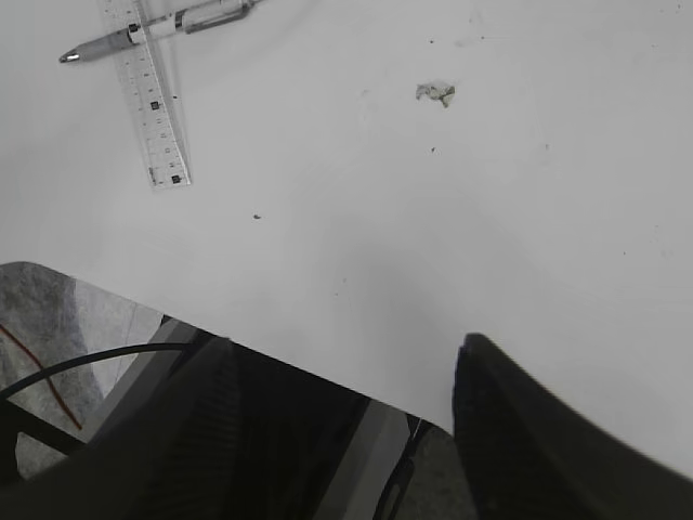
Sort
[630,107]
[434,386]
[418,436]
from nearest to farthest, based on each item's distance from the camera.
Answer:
[630,107]
[434,386]
[418,436]

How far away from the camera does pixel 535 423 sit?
3.20 inches

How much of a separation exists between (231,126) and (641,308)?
0.931 feet

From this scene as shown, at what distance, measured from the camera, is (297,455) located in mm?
663

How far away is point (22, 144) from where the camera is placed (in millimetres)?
380

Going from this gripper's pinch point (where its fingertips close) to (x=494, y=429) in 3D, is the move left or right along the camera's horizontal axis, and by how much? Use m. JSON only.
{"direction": "right", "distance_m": 0.026}

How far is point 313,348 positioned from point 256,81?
182mm

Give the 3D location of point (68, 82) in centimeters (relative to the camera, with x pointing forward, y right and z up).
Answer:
(36.9, -19.3, 10.8)

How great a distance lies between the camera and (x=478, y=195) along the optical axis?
33.5 centimetres

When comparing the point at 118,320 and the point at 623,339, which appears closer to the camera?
the point at 623,339

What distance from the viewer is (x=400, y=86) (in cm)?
33.6

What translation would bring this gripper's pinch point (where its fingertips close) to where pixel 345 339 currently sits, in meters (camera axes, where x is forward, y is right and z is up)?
(0.236, -0.001, -0.042)

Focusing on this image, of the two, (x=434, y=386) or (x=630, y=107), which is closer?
(x=630, y=107)

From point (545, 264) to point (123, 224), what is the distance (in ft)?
0.932

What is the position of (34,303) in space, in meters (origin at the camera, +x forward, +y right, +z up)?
(1.222, -0.717, -0.147)

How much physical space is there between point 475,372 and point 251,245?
0.907ft

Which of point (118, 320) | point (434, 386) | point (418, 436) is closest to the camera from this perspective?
point (434, 386)

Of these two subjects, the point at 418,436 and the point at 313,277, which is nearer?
the point at 313,277

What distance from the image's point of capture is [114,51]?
1.168ft

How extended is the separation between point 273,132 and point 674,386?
0.297 meters

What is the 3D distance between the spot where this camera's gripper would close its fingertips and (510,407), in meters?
0.045

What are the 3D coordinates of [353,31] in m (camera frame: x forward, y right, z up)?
(0.337, 0.003, 0.131)

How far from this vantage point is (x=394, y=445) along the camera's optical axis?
882 mm

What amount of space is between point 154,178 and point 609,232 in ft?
0.975

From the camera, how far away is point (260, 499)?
23.52 inches

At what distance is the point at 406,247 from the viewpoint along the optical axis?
34.5 centimetres

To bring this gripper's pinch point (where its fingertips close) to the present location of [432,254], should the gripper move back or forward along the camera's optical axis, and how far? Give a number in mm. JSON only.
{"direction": "forward", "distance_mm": 222}
